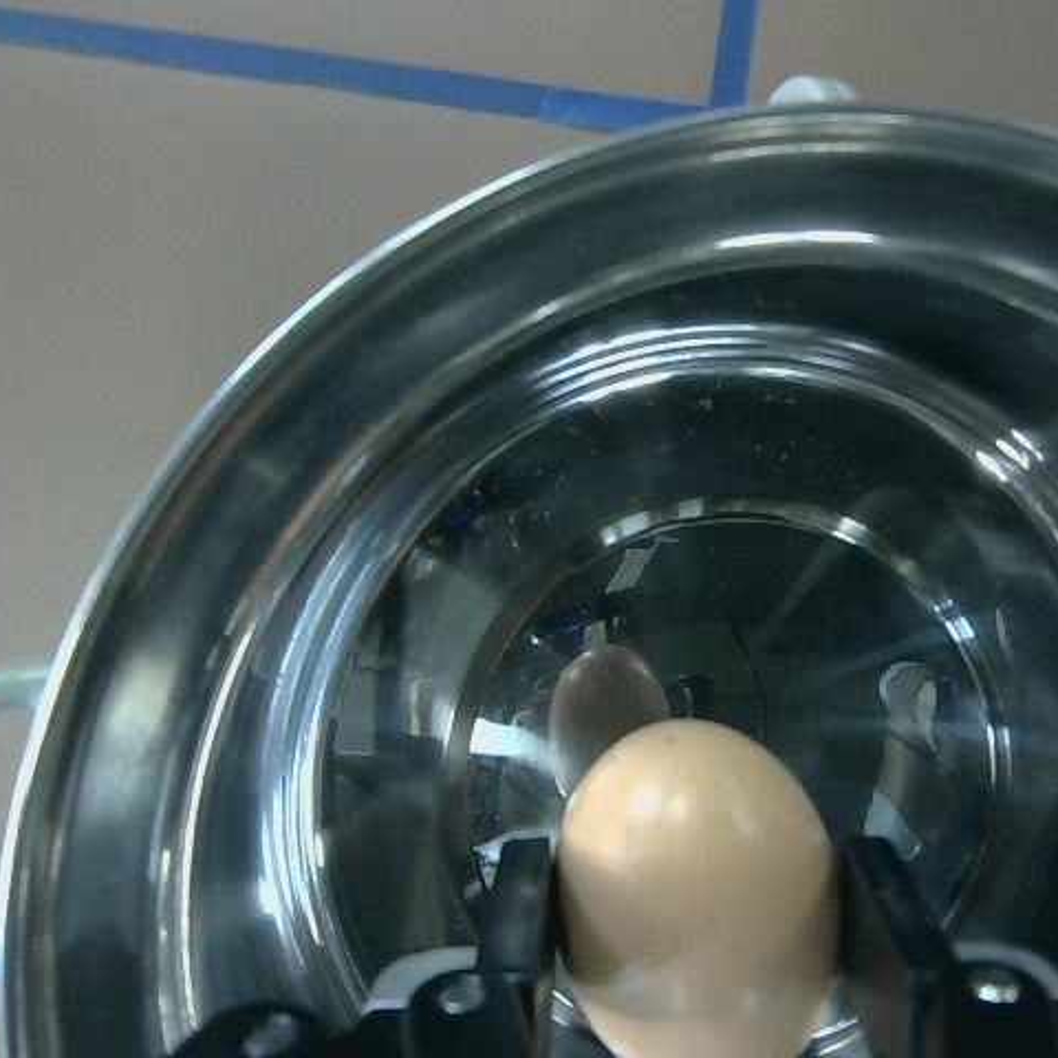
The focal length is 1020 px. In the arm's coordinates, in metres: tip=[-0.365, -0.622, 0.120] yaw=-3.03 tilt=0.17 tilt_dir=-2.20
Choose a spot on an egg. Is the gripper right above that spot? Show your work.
Egg: at (699, 882)
Where the gripper would land: (693, 898)
Error right in the image: about -0.002 m
Error up in the image: about 0.007 m
Image right, in the arm's axes = (cos(yaw), sin(yaw)) = (cos(-3.03), sin(-3.03)) = (-0.994, -0.111)
Image up, in the arm's axes = (-sin(yaw), cos(yaw)) = (0.111, -0.994)
Move = error right * image right + error up * image up = -0.002 * (-0.994, -0.111) + 0.007 * (0.111, -0.994) = (0.003, -0.007) m
New position = tip + move = (-0.365, -0.622) + (0.003, -0.007) = (-0.362, -0.629) m
Length of the move = sqrt(0.003^2 + (-0.007)^2) = 0.008 m
Lined up (within 0.02 m)? 0.008 < 0.02, so yes
